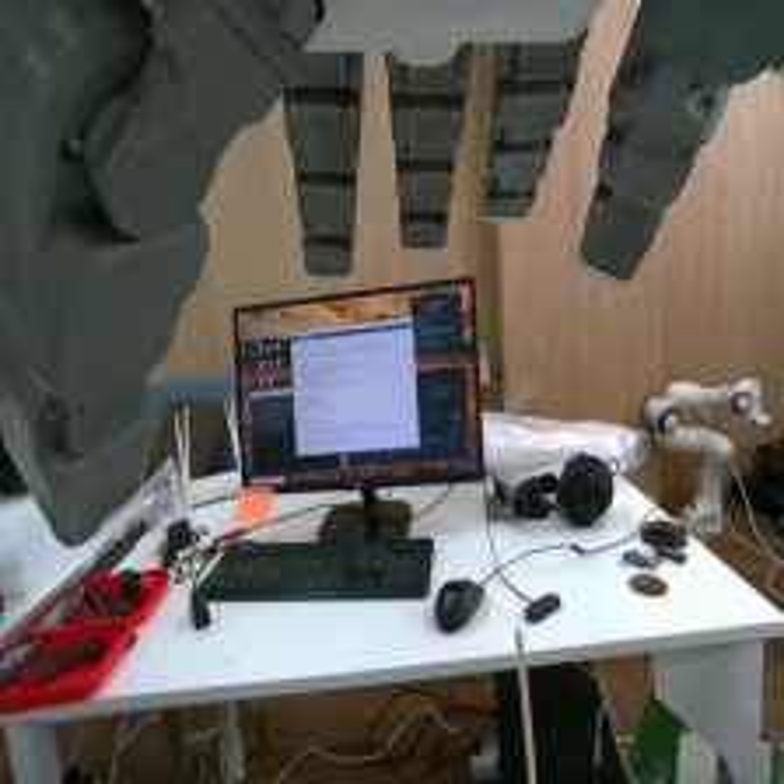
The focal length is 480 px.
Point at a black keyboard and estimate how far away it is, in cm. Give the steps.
Position in the image: (386, 568)
Endpoints: (211, 573), (428, 569)
Apparent size = √((428 - 211)² + (573 - 569)²) = 217 px
Real size ≈ 42.1 cm
Distance = focal length · real size / apparent size = 480 · 42.1 / 217 = 93.1 cm
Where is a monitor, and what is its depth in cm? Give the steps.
Position in the image: (369, 393)
Endpoints: (239, 418), (476, 404)
Apparent size = √((476 - 239)² + (418 - 404)²) = 237 px
Real size ≈ 51.8 cm
Distance = focal length · real size / apparent size = 480 · 51.8 / 237 = 104.9 cm
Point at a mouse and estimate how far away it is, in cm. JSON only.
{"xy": [460, 603], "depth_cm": 73.9}
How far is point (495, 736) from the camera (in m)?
1.54
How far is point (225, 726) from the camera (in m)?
1.45
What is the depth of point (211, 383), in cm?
251.8
